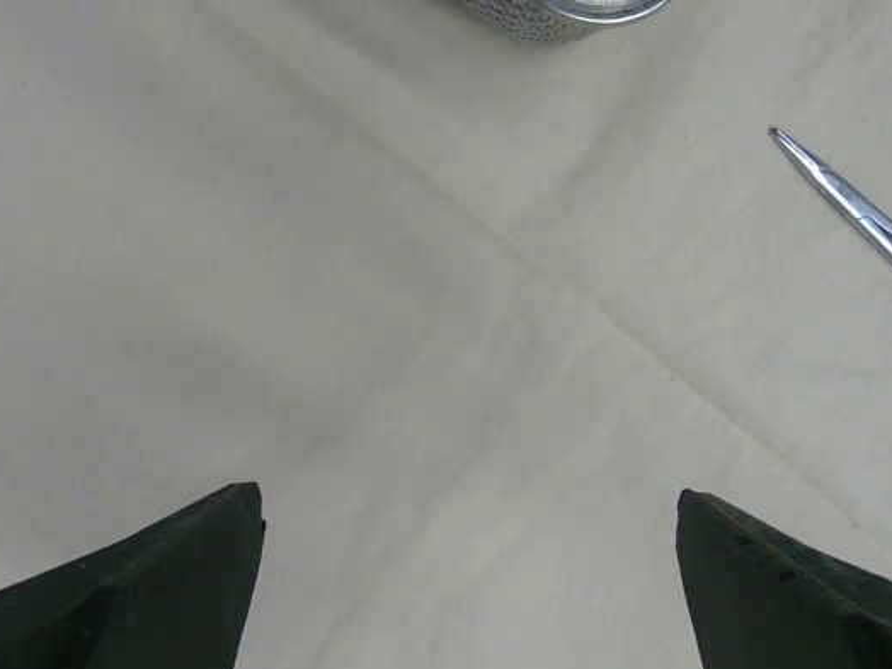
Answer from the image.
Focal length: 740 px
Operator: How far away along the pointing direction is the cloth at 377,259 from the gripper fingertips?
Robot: Approximately 119 millimetres
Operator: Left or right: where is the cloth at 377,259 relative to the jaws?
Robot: Left
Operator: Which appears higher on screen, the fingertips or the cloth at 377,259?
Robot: The cloth at 377,259
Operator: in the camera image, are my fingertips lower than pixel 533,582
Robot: No
